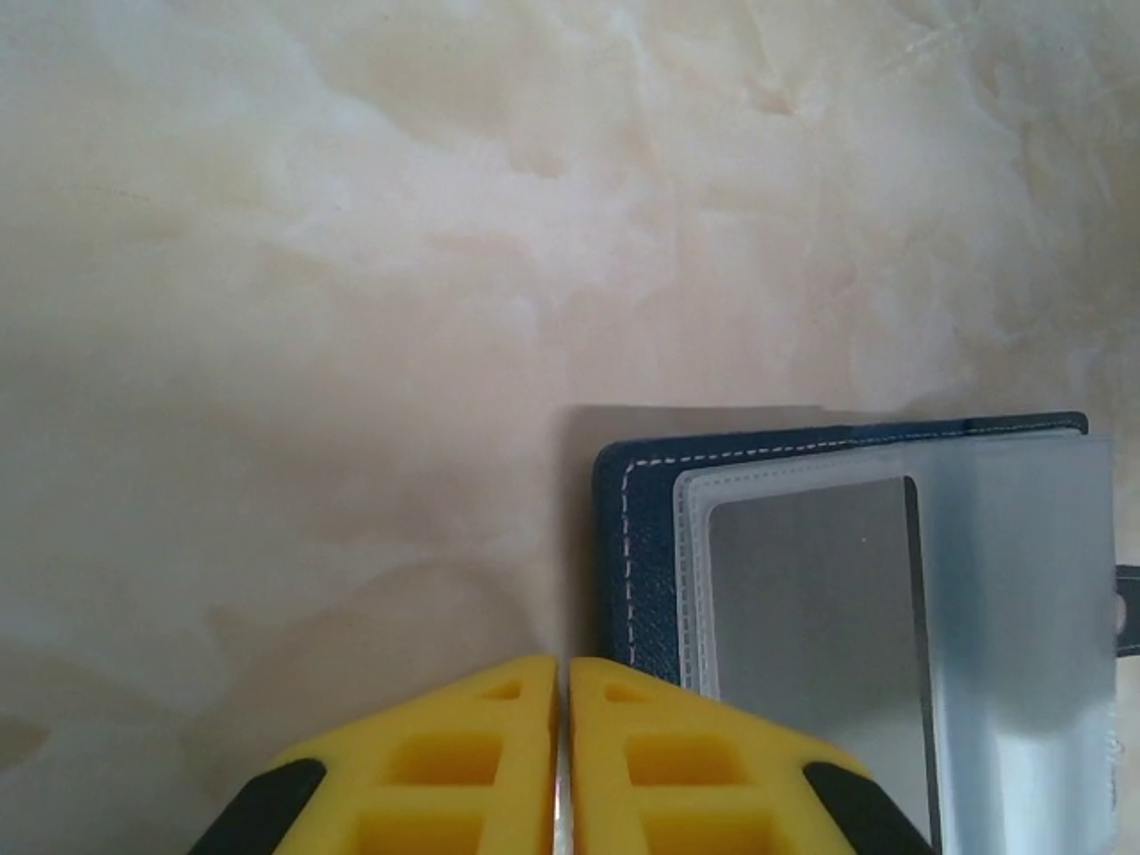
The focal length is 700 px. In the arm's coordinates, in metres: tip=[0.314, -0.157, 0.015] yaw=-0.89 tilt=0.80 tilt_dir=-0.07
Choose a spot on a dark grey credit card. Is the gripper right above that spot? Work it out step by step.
Dark grey credit card: pixel (811, 624)
Spot straight below the gripper: (549, 683)
Offset right in the picture ≈ 0.046 m
Offset up in the picture ≈ 0.006 m
Picture right, in the arm's axes = (cos(yaw), sin(yaw)) = (cos(-0.89), sin(-0.89)) = (0.629, -0.777)
Picture up, in the arm's axes = (-sin(yaw), cos(yaw)) = (0.777, 0.629)
Move = offset right × picture right + offset up × picture up = 0.046 × (0.629, -0.777) + 0.006 × (0.777, 0.629) = (0.034, -0.032) m
Goal = tip + move = (0.314, -0.157) + (0.034, -0.032) = (0.348, -0.189) m
Length of the move = √(0.034² + (-0.032)²) = 0.047 m
Lined up (within 0.02 m)? 0.047 ≥ 0.02, so no
